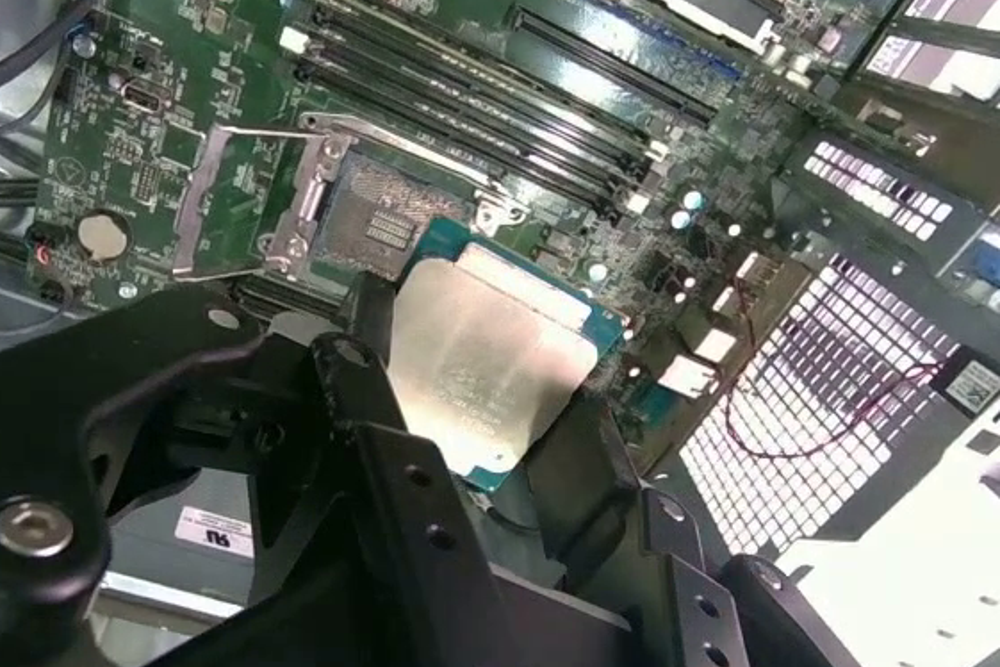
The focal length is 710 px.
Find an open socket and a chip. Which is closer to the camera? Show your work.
Open socket: at (394, 209), depth ~ 30.4 cm
Chip: at (492, 368), depth ~ 14.4 cm
Compare the depths: 14.4 < 30.4
Closer: chip
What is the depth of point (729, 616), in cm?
9.3
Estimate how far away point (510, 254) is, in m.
0.14
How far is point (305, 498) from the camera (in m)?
0.10
